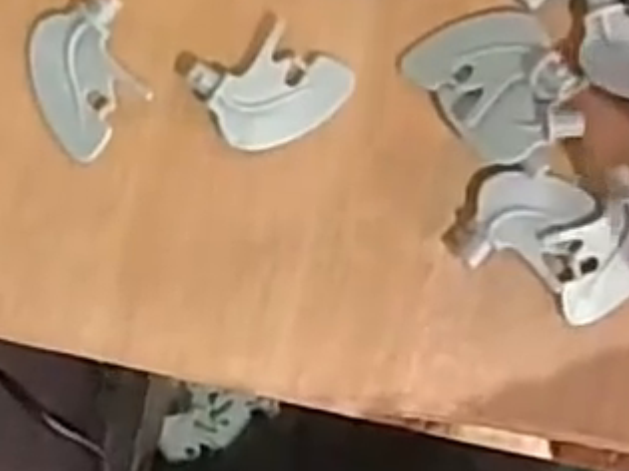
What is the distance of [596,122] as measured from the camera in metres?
0.401

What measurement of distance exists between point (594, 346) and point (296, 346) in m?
0.094

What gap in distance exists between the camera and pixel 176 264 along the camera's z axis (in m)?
0.391

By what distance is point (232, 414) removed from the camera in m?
0.750

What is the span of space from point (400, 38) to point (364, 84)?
0.059 feet

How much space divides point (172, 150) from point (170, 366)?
6.7cm

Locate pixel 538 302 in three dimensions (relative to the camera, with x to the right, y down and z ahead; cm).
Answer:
(7.0, 2.1, 40.0)

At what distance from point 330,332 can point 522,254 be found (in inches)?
2.54

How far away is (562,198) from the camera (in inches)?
15.63

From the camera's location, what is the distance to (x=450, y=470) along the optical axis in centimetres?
77.8

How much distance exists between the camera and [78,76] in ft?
1.257

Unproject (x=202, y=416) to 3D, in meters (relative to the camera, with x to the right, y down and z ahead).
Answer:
(-0.066, 0.106, 0.741)

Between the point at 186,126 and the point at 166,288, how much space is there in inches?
1.98

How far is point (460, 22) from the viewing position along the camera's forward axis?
0.396m

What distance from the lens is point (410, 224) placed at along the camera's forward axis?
15.64 inches

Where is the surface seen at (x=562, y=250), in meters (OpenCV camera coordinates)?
(0.077, 0.005, 0.399)

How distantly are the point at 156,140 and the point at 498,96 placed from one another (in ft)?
0.345

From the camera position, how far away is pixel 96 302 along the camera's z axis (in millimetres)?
389
